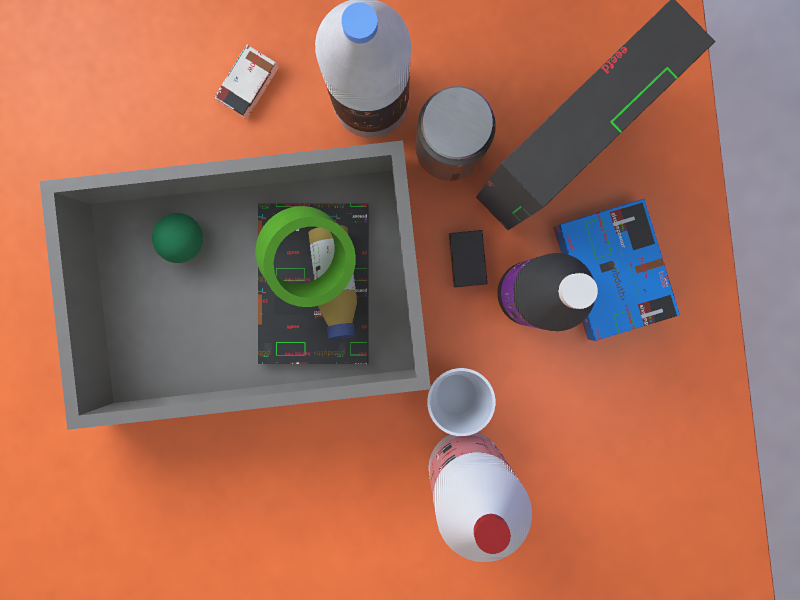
Q1. Which is at a greater distance from the camera, the bottle near column 478, row 498 or pixel column 129, row 361?
A1. pixel column 129, row 361

Q2. Which is at a greater distance from the camera, the jar near column 454, row 132 or pixel column 645, row 408?
A2. pixel column 645, row 408

Q3. Which is at a greater distance from the camera, the box near column 246, row 82 or pixel column 523, row 275?
A3. the box near column 246, row 82

Q4. So how far away from us is pixel column 9, row 45 in this picture?
A4. 42.6 in

Q5. What's the depth of the block near column 468, row 258 in this frame?
A5. 41.8 in

